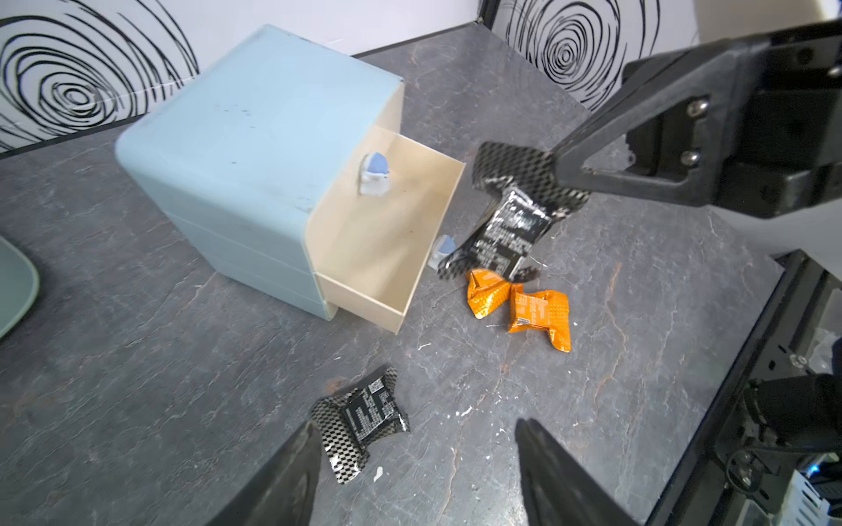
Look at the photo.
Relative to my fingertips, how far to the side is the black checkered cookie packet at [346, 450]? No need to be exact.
left by 0.06 m
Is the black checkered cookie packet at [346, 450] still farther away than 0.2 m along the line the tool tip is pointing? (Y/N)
N
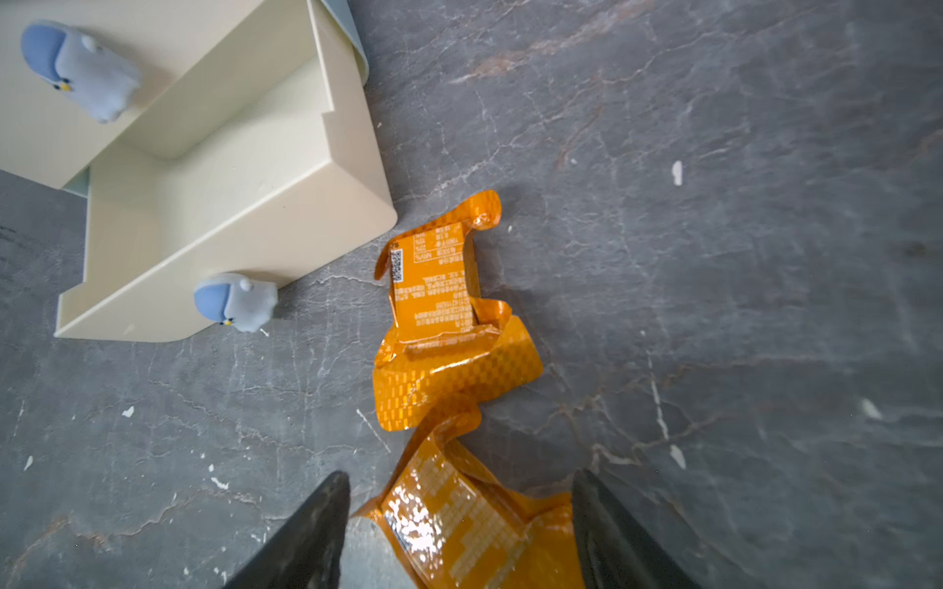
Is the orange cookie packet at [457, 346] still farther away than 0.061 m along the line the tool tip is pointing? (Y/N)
N
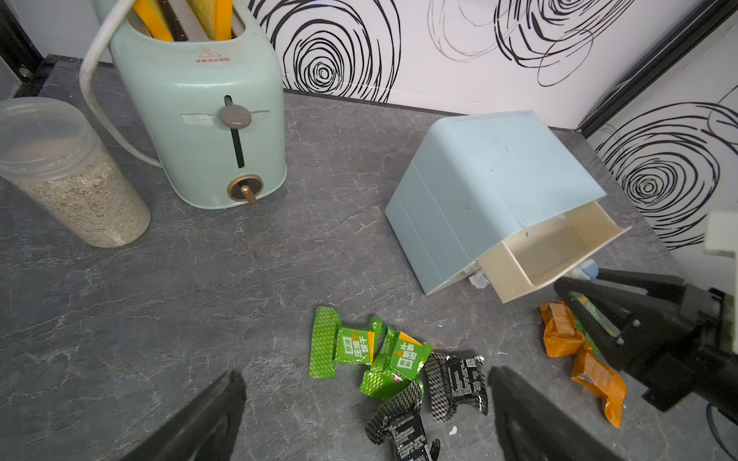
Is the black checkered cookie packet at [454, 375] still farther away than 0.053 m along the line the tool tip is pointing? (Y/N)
Y
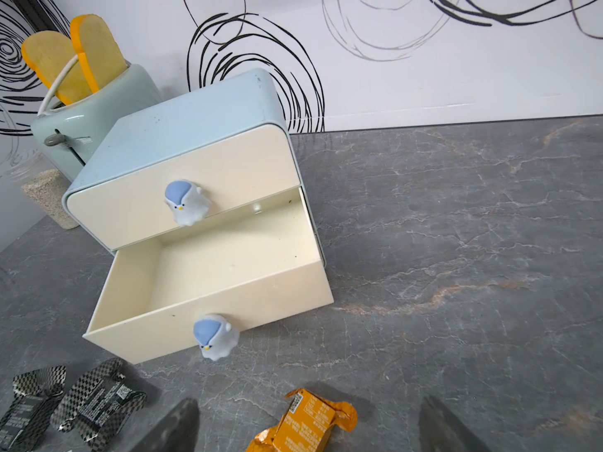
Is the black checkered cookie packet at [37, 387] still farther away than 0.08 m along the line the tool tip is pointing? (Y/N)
Y
